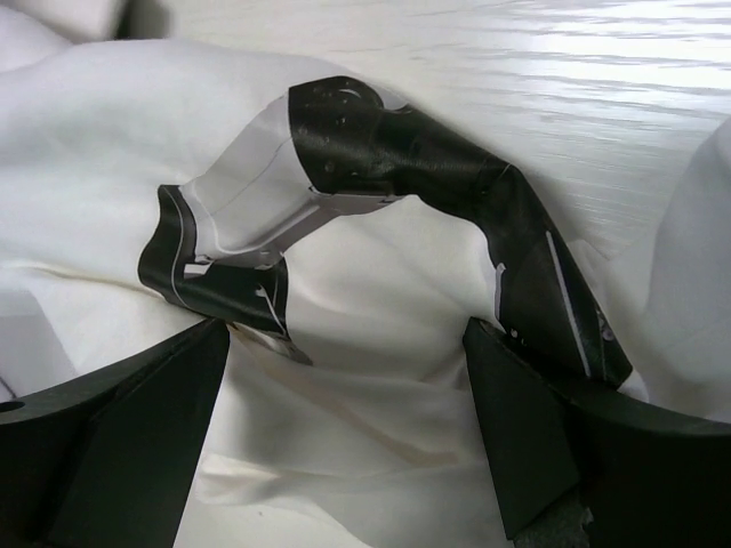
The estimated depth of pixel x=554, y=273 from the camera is 0.10 m.
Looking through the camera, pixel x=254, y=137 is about 0.15 m away.
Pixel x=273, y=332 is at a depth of 0.15 m.
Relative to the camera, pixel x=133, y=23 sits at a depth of 0.22 m.
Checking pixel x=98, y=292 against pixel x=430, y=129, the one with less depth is pixel x=430, y=129.
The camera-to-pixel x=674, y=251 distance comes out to 0.11 m.
